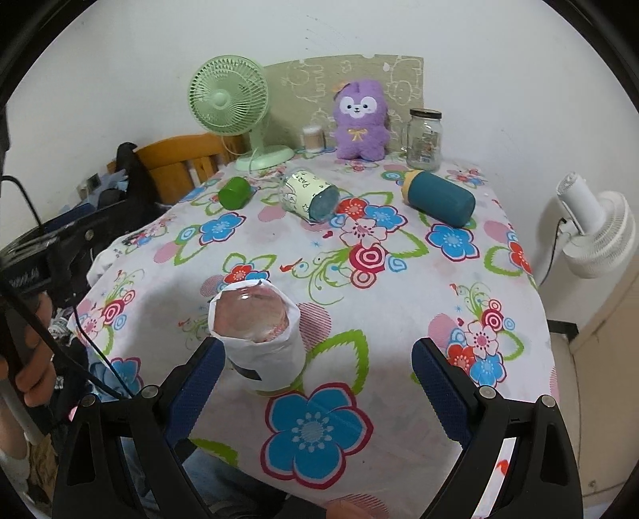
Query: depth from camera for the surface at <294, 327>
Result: Approx. 0.166 metres
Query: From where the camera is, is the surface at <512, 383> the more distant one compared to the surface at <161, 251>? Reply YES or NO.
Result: NO
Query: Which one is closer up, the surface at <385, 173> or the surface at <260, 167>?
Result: The surface at <385, 173>
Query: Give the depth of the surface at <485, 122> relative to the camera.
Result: Approx. 0.446 metres
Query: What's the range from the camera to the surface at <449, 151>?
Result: Approx. 0.548 metres
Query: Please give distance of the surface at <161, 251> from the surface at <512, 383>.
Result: Approx. 0.528 metres
